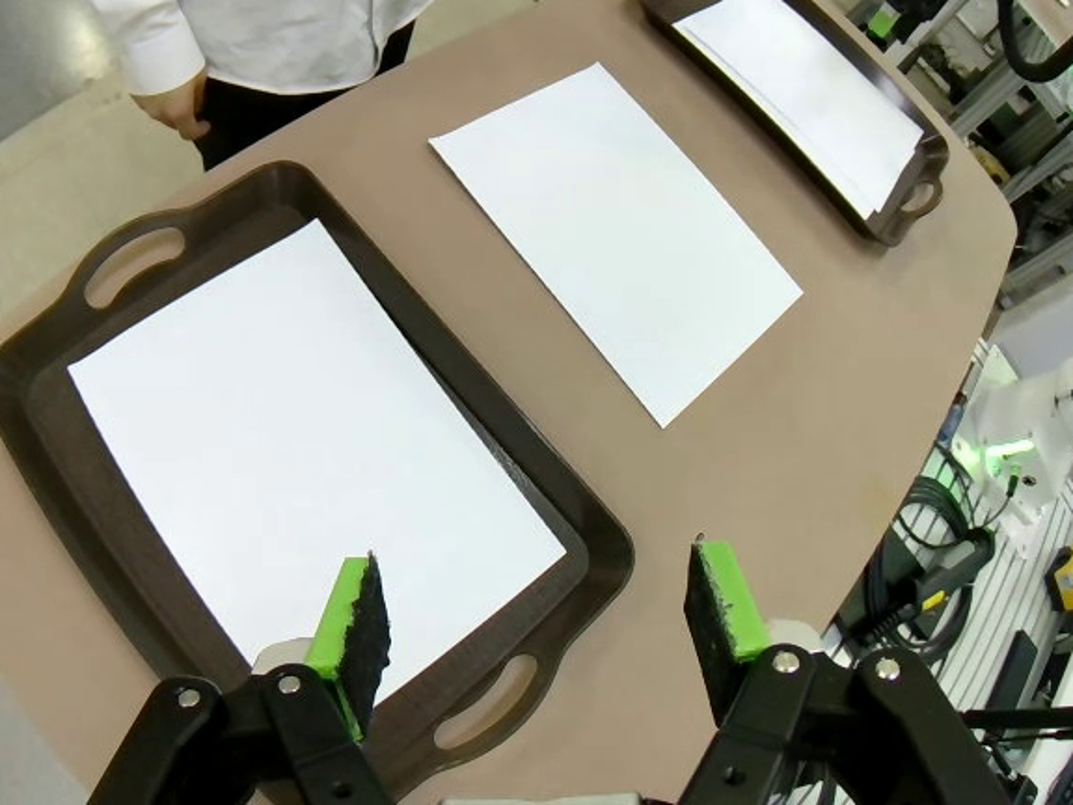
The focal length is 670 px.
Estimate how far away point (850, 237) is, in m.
0.63
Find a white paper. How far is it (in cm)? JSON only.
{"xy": [673, 287], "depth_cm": 54.4}
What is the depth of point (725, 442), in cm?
50.9
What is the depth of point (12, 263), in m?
1.22
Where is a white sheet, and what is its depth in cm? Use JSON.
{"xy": [859, 138], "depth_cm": 68.1}
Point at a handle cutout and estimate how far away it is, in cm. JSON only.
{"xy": [159, 246], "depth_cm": 43.8}
